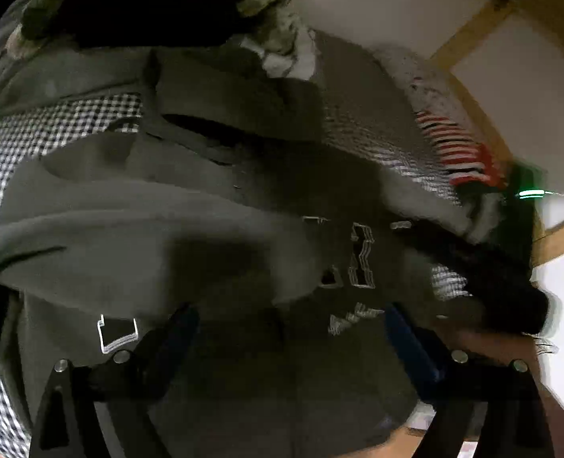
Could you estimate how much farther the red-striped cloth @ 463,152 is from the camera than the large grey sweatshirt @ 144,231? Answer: Roughly 17.1 inches.
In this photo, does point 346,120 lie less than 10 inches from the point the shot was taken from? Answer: No.
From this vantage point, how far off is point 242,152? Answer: Roughly 12.6 inches.
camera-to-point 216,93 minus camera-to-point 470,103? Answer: Roughly -22.4 inches.
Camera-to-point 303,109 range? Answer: Roughly 14.7 inches.
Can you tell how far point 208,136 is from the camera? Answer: Roughly 11.9 inches.
